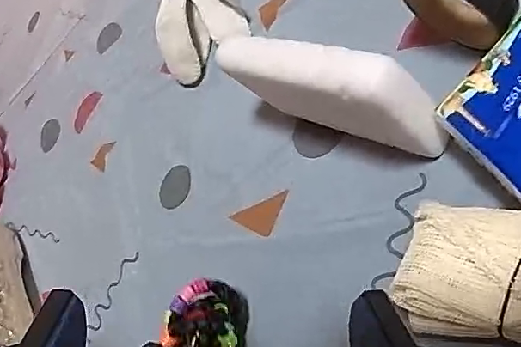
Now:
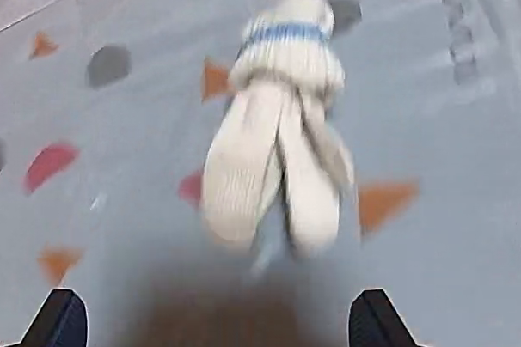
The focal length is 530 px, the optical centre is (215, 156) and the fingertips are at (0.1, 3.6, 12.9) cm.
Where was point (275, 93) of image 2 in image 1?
out of view
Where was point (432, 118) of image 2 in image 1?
out of view
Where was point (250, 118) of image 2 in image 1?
out of view
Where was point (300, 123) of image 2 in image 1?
out of view
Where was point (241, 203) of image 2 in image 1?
[180, 44]
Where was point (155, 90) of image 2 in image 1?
[137, 32]
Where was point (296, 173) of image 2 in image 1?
[206, 11]
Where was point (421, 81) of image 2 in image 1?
out of view
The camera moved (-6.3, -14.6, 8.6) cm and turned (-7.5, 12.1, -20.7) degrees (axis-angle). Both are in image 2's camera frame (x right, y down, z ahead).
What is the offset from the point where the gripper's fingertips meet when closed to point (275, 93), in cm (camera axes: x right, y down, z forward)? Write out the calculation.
Match in image 1: out of view, so can't triangulate
Depth by eye ~ 22.1 cm
Right of the camera = (x - centre x) * depth / focal length = (275 - 215) * 22.1 / 530 = 2.5 cm
Down from the camera = (y - centre y) * depth / focal length = (93 - 156) * 22.1 / 530 = -2.6 cm
Offset = (right, down, depth) - fingertips = (2.5, -2.6, 22.1) - (0.1, 3.6, 12.9) = (2.4, -6.2, 9.2) cm
Between the fingers? no
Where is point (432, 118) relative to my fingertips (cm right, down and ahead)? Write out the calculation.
Match in image 1: out of view, so can't triangulate
Depth by eye ~ 22.9 cm
Right of the camera ~ 9.9 cm
Down from the camera ~ -1.8 cm
Offset = (right, down, depth) - fingertips = (9.9, -1.8, 22.9) - (0.1, 3.6, 12.9) = (9.8, -5.4, 10.0) cm
Between the fingers? no
